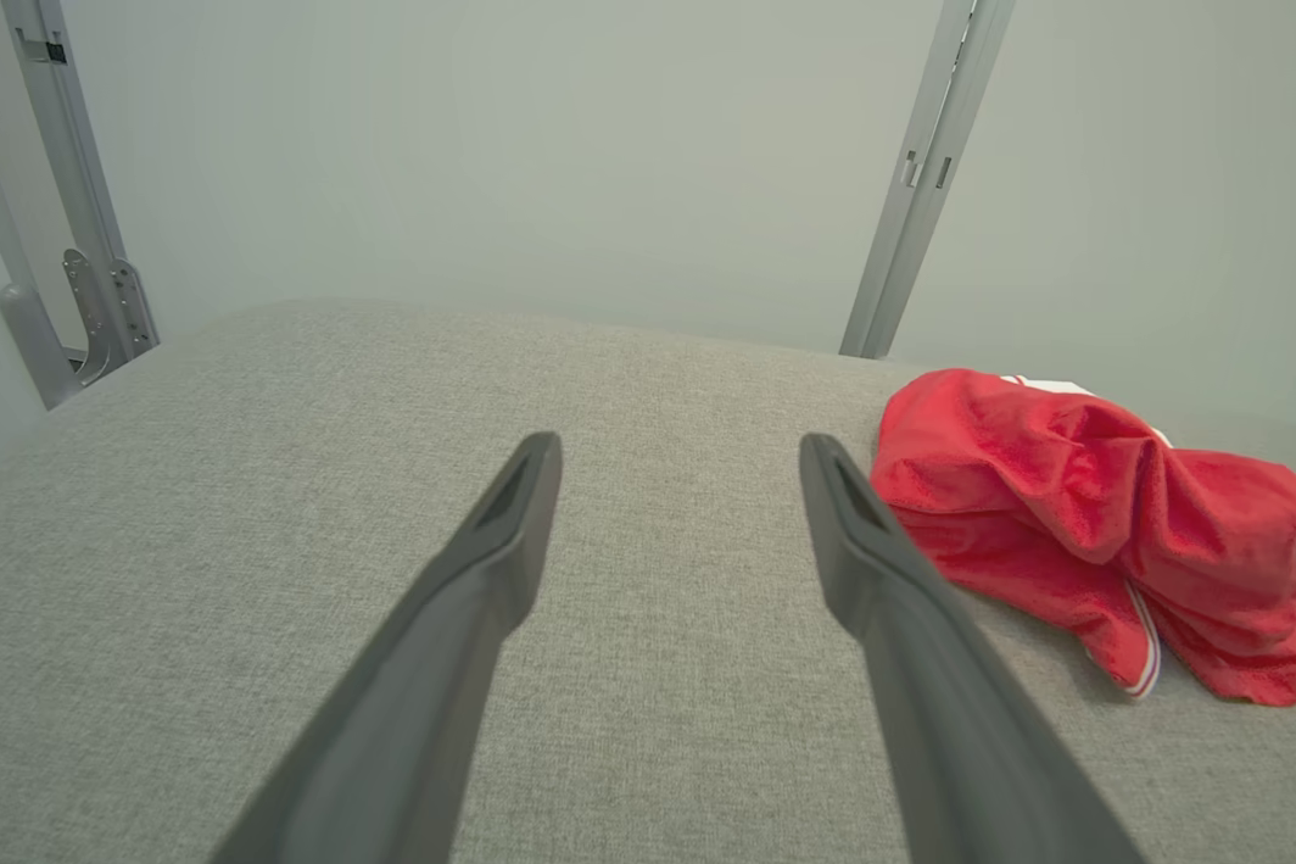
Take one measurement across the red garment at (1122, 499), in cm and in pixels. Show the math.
Physical span ≈ 8.3 cm
Endpoints: (1073, 631), (1149, 428)
Apparent span = √((1149 − 1073)² + (631 − 428)²) = 217 px
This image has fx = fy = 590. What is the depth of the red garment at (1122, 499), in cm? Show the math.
Depth = focal length × physical span / apparent span = 590 × 8.3 / 217 = 22.6 cm
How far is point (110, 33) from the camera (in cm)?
56.9
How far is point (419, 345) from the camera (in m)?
0.38
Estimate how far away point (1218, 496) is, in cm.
20.7
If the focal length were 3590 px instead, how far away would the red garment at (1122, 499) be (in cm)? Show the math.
Depth = focal length × physical span / apparent span = 3590 × 8.3 / 217 = 137.3 cm
